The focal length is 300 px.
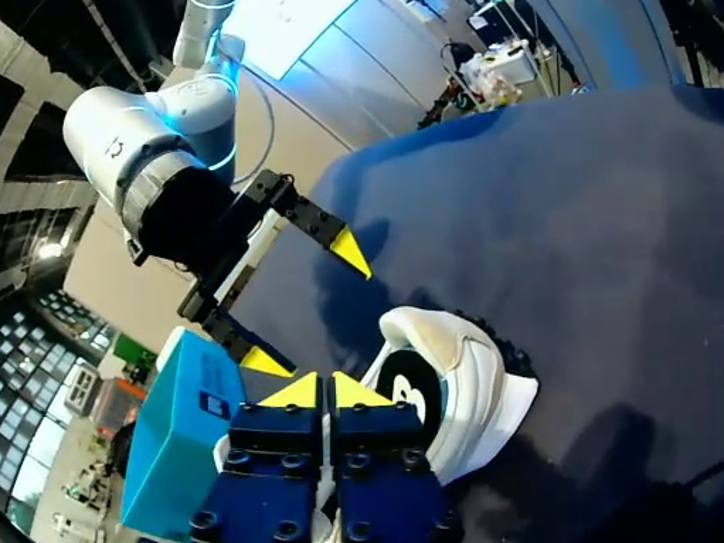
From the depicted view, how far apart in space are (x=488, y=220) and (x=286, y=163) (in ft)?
6.33

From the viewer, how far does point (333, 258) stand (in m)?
0.56

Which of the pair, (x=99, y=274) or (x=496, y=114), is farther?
(x=99, y=274)

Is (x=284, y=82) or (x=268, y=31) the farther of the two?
(x=284, y=82)

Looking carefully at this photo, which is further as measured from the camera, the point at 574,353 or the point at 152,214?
the point at 574,353

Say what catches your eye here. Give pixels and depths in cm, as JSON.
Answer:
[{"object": "shoe", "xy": [465, 387], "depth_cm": 14.3}]

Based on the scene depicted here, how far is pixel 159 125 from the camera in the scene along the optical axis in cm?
19.9

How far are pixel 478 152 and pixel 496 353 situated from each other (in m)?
0.33

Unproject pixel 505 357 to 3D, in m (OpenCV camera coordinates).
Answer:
(0.102, 0.061, 0.189)

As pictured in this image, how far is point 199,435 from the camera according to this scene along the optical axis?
30.4 centimetres

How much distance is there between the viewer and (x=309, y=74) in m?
1.86

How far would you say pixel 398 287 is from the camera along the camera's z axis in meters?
0.37

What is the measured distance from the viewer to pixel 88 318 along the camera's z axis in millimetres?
4732

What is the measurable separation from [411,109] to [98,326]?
749.1 centimetres

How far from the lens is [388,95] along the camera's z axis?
7.144ft

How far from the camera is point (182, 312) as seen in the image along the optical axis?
7.89 inches

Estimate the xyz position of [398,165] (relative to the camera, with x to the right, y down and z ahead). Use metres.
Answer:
(0.077, -0.210, 0.569)

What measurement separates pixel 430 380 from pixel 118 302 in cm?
257.8
